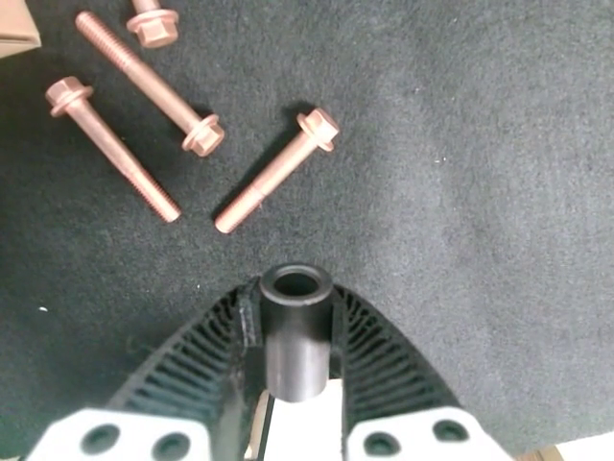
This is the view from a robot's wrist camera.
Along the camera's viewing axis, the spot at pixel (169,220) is 8.3 inches out.
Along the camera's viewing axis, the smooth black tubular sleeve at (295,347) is 4.8 inches out.
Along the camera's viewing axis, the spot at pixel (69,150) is 8.2 inches out.
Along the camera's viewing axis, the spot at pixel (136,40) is 7.5 inches out.
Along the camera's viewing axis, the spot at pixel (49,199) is 8.6 inches out.
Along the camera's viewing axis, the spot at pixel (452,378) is 9.6 inches out.
